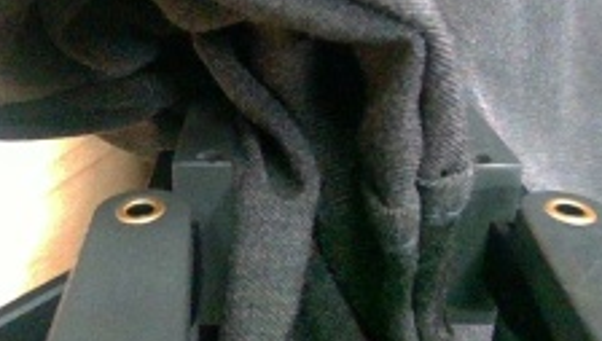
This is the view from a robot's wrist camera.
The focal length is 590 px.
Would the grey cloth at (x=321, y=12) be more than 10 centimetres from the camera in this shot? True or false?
False
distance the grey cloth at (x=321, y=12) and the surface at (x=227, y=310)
4.2 centimetres
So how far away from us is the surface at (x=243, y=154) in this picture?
8.5 centimetres
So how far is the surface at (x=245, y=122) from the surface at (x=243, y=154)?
0.5 centimetres
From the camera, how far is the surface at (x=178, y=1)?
7.3 centimetres
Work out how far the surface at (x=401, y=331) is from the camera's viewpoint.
8.6 centimetres
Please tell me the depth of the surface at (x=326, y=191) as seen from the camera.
8.6 centimetres
